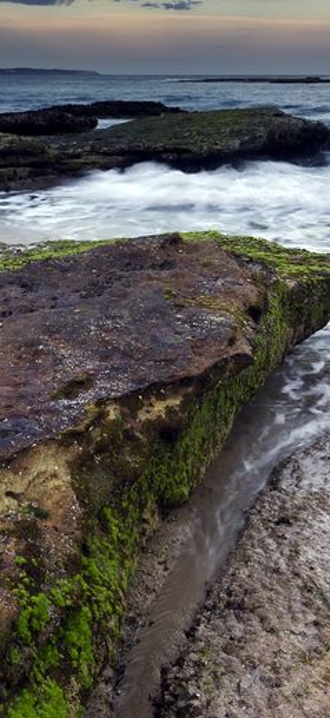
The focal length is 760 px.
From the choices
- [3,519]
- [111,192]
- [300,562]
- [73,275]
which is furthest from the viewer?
[111,192]

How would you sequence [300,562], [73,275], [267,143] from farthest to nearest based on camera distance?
[267,143] > [73,275] > [300,562]

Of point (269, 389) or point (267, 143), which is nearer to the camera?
point (269, 389)

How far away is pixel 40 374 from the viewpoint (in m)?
4.57

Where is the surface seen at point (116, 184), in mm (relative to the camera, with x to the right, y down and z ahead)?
(-1239, -4466, 19287)

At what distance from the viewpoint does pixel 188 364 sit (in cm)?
485

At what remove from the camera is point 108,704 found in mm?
3412

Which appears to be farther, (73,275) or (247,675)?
(73,275)

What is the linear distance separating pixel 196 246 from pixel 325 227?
7851mm

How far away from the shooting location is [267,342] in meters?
6.04

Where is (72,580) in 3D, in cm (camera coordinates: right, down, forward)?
(-41, 98, 342)

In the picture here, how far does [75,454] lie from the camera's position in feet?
13.1

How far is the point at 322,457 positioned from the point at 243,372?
0.82 m

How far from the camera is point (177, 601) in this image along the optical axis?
13.6 feet

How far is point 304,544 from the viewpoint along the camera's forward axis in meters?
4.61

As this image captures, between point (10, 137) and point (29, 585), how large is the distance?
67.4ft

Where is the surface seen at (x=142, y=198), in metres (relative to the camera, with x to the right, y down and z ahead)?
(-0.51, -3.70, 17.36)

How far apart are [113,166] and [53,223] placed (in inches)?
312

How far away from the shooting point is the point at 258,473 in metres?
5.43

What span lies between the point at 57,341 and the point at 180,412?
1.02 meters

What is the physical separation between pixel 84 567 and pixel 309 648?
45.9 inches

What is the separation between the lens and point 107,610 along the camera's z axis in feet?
11.8
